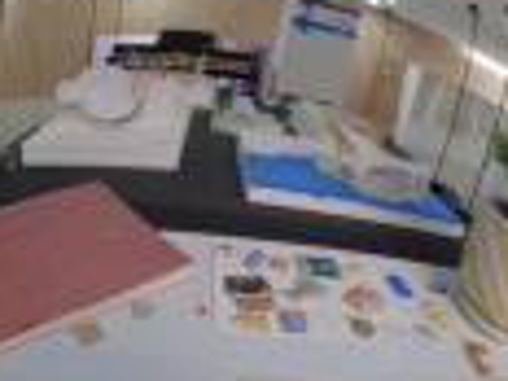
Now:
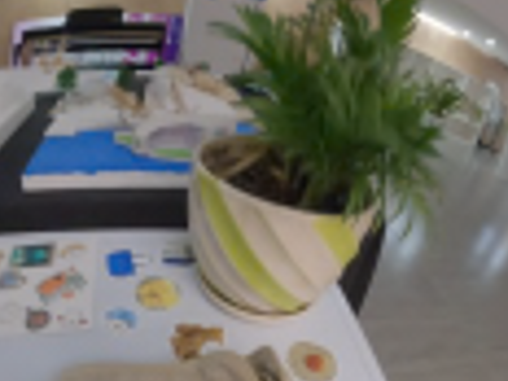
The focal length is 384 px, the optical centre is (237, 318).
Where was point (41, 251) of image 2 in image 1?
[325, 264]
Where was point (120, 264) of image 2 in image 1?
[398, 286]
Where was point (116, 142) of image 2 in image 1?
[320, 171]
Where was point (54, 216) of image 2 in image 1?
[285, 233]
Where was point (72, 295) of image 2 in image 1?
[380, 308]
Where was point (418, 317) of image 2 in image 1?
hidden
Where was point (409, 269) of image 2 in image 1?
hidden
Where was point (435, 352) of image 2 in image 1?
out of view
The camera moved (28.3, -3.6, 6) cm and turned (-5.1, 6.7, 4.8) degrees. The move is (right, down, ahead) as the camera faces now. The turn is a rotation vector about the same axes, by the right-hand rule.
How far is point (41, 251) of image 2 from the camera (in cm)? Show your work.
In image 1: (325, 264)
Lens distortion: too large to triangulate
Estimated depth ≈ 41.4 cm
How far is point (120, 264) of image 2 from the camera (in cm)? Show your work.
In image 1: (398, 286)
Lens distortion: too large to triangulate
Estimated depth ≈ 42.1 cm
